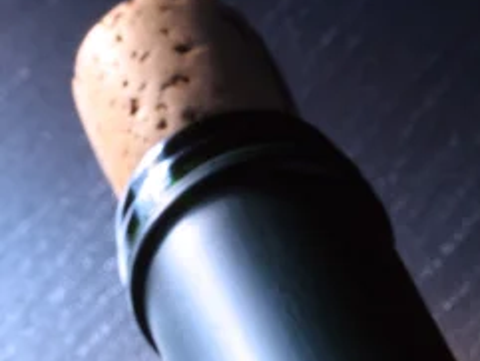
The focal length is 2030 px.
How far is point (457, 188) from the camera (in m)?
0.32
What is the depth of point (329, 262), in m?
0.23
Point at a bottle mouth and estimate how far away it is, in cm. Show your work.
Pixel: (212, 164)
Edges: (116, 224), (325, 138)
Span in the image = √((325 - 116)² + (224 - 138)²) = 226 px
Physical span ≈ 2.6 cm
Depth = focal length × physical span / span in the image = 2030 × 2.6 / 226 = 23.4 cm
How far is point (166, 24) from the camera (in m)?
0.25
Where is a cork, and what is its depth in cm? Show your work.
Pixel: (168, 72)
Edges: (78, 112), (255, 32)
Span in the image = √((255 - 78)² + (112 - 32)²) = 194 px
Physical span ≈ 2.4 cm
Depth = focal length × physical span / span in the image = 2030 × 2.4 / 194 = 25.1 cm
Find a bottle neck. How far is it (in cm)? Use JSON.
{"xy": [281, 310], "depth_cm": 22.2}
